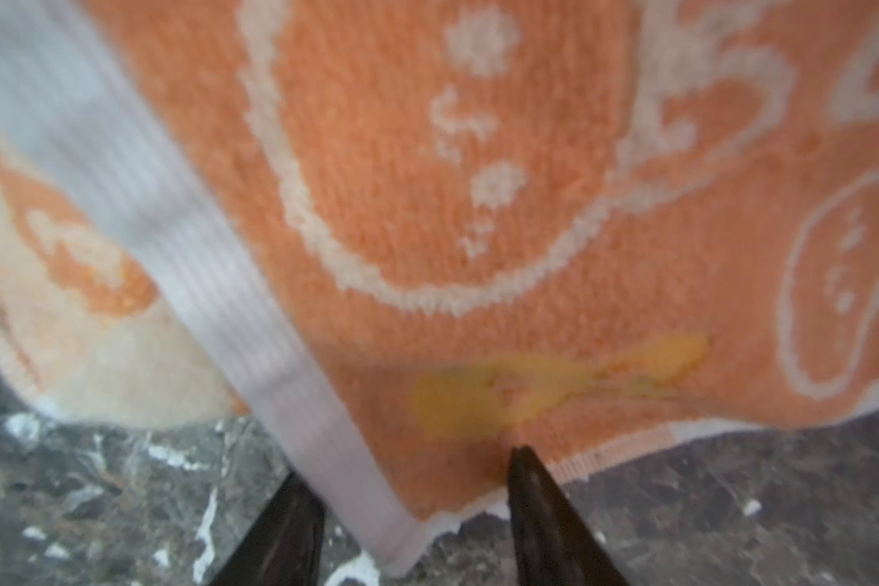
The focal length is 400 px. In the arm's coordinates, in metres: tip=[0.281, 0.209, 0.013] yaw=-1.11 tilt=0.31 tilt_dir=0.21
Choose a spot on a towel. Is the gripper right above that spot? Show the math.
Towel: at (452, 170)
Going straight down, the gripper lands at: (411, 469)
Gap right in the picture ≈ 0.003 m
Gap up in the picture ≈ 0.064 m
Picture right, in the arm's axes = (cos(yaw), sin(yaw)) = (cos(-1.11), sin(-1.11)) = (0.445, -0.896)
Picture up, in the arm's axes = (-sin(yaw), cos(yaw)) = (0.896, 0.445)
Move = gap right × picture right + gap up × picture up = 0.003 × (0.445, -0.896) + 0.064 × (0.896, 0.445) = (0.059, 0.026) m
Goal = tip + move = (0.281, 0.209) + (0.059, 0.026) = (0.340, 0.235) m
Length of the move = √(0.059² + 0.026²) = 0.064 m
Lined up (within 0.02 m)? 0.064 ≥ 0.02, so no
